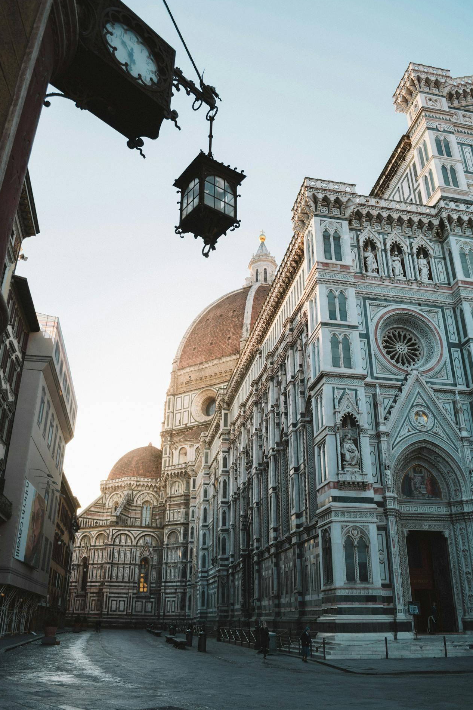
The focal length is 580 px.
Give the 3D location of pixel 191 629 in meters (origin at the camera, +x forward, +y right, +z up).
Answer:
(34.71, -2.68, -16.45)

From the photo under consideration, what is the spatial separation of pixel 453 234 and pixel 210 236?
28683 mm

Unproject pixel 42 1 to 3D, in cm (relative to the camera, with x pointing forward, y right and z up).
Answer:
(559, -188, 342)

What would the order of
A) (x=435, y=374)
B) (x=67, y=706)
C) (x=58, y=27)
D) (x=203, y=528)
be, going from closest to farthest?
1. (x=58, y=27)
2. (x=67, y=706)
3. (x=435, y=374)
4. (x=203, y=528)

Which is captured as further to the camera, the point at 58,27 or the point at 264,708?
the point at 264,708

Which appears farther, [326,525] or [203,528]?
[203,528]

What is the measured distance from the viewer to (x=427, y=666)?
18979 mm

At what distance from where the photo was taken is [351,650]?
74.8ft

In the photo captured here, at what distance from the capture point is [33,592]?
39174 mm

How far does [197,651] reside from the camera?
28672mm

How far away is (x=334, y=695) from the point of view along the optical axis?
1218 centimetres

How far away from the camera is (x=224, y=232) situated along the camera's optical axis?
8178 mm

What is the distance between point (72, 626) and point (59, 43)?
78.2m

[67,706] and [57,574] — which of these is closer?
[67,706]

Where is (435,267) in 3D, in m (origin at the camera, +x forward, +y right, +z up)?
(33.09, 11.41, 5.03)

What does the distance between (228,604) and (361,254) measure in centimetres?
3228

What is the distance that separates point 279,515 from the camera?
35.8m

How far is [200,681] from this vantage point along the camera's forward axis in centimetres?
1456

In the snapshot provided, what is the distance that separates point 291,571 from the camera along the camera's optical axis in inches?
1235

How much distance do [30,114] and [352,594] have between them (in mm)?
23302

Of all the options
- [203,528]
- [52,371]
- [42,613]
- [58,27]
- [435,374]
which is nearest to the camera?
[58,27]

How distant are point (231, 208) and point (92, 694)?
9.22 meters

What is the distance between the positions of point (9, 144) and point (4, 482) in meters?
31.3
